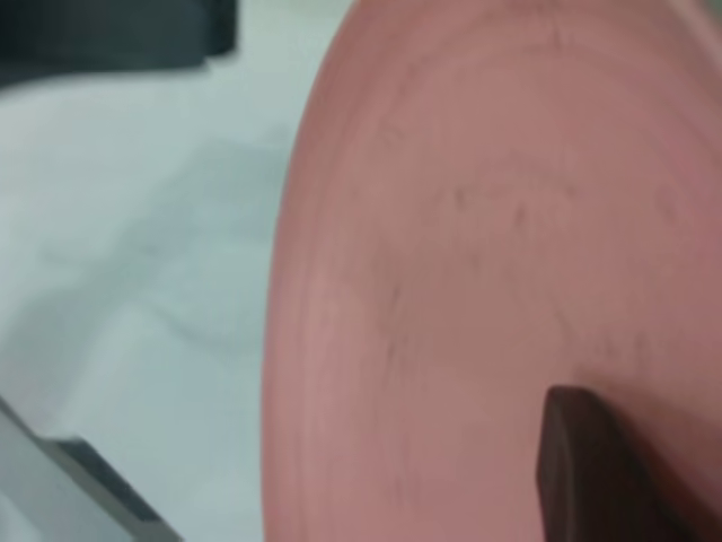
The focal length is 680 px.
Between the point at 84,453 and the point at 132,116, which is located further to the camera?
the point at 132,116

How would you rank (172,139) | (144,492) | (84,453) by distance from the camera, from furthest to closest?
(172,139)
(84,453)
(144,492)

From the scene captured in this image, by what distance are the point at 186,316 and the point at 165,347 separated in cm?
2.6

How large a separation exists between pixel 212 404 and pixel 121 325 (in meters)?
0.118

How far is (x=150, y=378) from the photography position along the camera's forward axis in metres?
0.463

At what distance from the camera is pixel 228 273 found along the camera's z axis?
17.86 inches

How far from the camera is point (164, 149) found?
53.6cm

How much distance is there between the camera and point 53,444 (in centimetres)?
49.6

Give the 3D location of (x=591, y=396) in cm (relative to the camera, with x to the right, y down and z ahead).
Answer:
(4.2, 2.1, 12.3)

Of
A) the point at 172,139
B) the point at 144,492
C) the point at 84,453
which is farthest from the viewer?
the point at 172,139

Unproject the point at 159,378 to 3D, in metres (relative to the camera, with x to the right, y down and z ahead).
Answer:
(-0.130, 0.068, 0.458)

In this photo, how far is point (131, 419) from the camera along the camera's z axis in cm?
46.0

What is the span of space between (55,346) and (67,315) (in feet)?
0.081

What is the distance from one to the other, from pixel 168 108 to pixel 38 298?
18.9 centimetres

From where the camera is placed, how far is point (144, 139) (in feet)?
1.823

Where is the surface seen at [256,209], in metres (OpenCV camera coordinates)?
(-0.066, -0.045, 0.456)

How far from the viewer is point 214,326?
0.445m

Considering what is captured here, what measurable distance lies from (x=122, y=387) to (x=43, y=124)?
31.8cm

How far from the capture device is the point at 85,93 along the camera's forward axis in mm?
631

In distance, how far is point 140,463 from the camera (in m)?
0.442

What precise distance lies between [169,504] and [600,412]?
0.354 m

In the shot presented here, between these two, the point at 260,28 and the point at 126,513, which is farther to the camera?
the point at 260,28

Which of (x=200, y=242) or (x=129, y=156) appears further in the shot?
(x=129, y=156)
